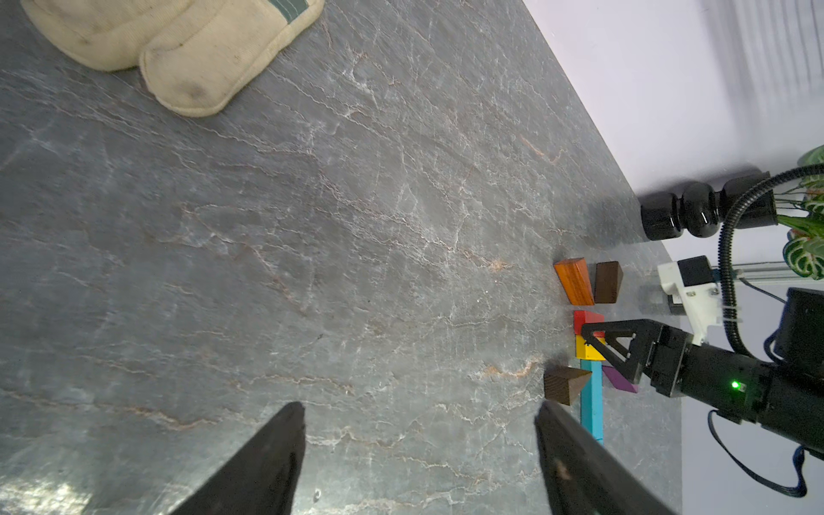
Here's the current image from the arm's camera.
On which side, left or right, of the fingers is the yellow brick?
Answer: right
how far ahead of the gripper tips is the yellow brick along its axis
Give it in cm.
Answer: approx. 22 cm
